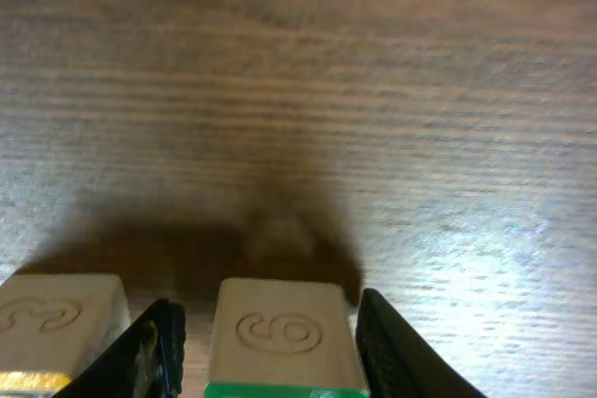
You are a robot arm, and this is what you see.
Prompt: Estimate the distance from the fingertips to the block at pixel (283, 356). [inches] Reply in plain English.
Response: Roughly 0.8 inches.

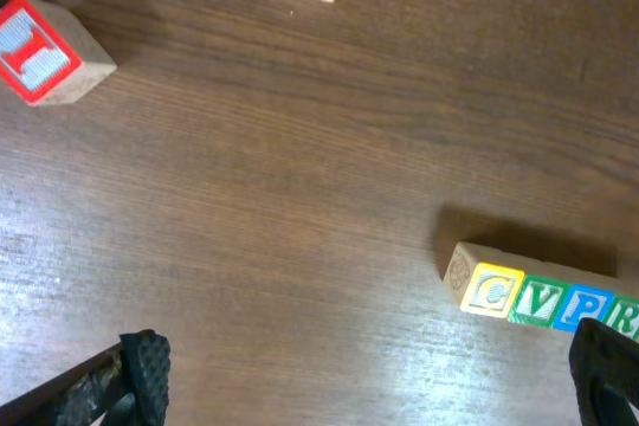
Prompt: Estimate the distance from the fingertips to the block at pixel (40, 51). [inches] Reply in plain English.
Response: Roughly 6.6 inches.

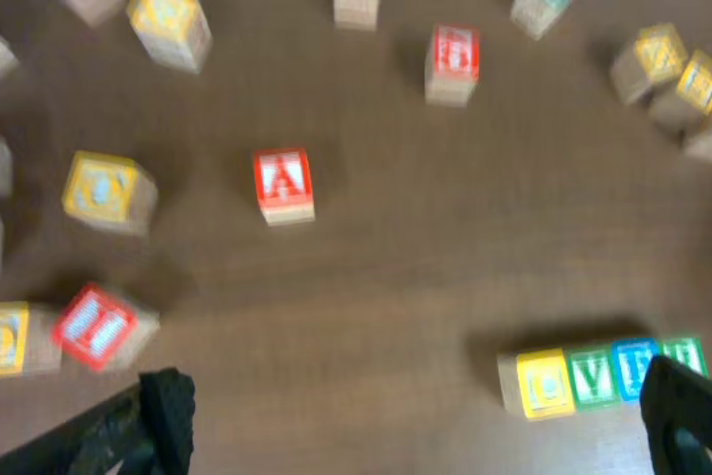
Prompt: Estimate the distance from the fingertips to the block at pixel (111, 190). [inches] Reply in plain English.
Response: Roughly 8.3 inches.

